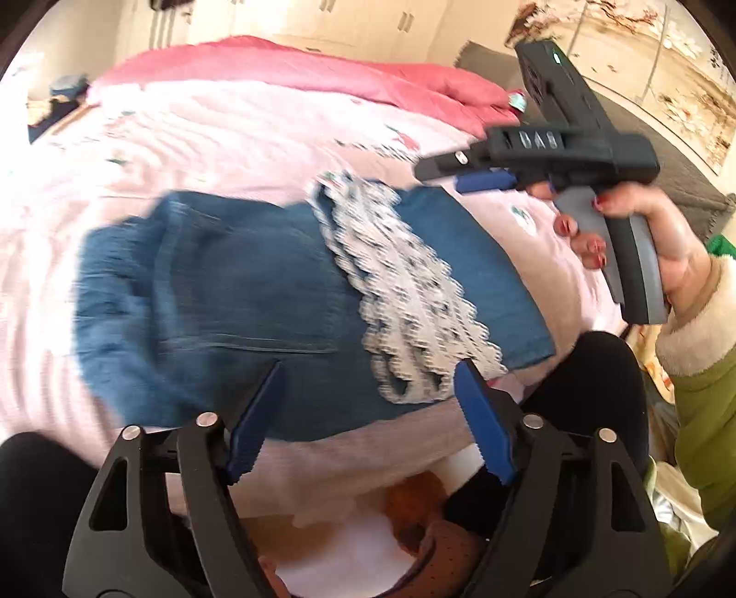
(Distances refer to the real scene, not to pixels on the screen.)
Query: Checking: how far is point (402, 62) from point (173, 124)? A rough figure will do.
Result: 290 centimetres
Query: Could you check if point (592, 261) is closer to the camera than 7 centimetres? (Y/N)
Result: N
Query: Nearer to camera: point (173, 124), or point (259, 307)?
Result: point (259, 307)
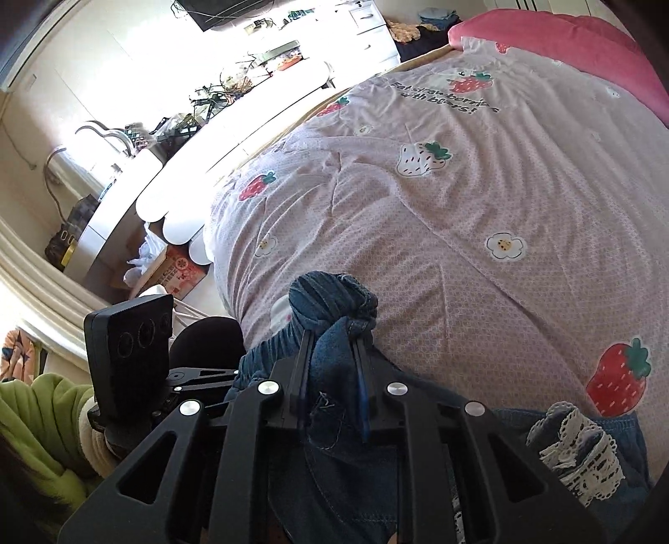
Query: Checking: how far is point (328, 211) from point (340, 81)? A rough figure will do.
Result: 125 centimetres
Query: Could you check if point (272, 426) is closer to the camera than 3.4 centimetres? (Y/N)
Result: N
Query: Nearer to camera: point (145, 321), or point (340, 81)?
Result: point (145, 321)
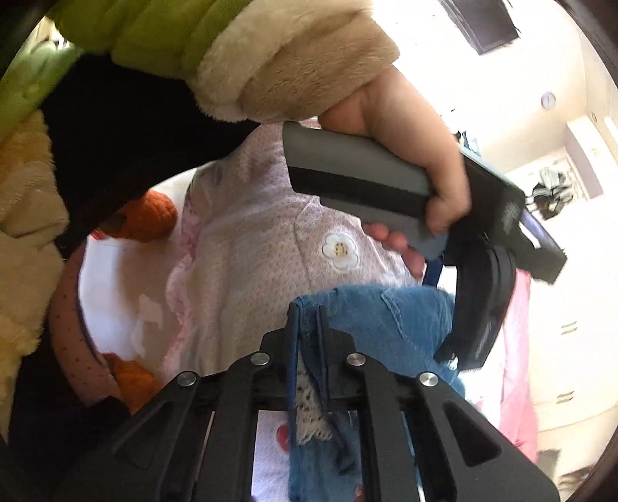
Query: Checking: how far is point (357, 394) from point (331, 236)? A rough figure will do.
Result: 13 centimetres
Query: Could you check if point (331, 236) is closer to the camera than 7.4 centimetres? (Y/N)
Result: N
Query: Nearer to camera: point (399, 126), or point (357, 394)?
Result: point (357, 394)
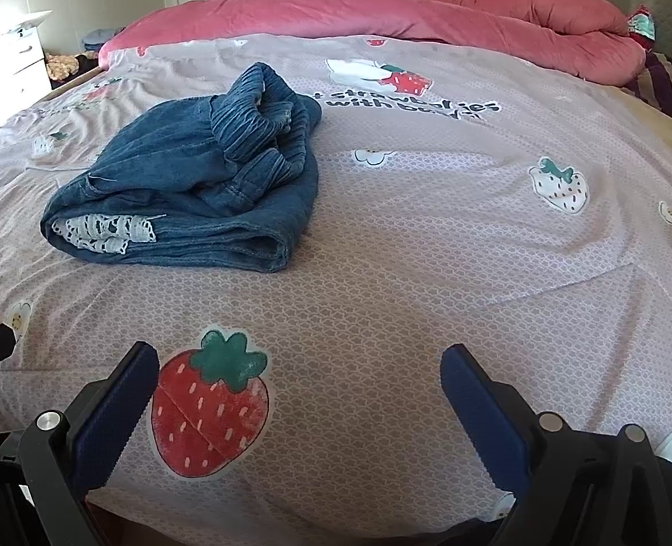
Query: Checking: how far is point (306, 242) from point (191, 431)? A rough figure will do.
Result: 11 centimetres
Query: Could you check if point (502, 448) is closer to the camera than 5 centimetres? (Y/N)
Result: N
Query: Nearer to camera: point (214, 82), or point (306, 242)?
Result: point (306, 242)
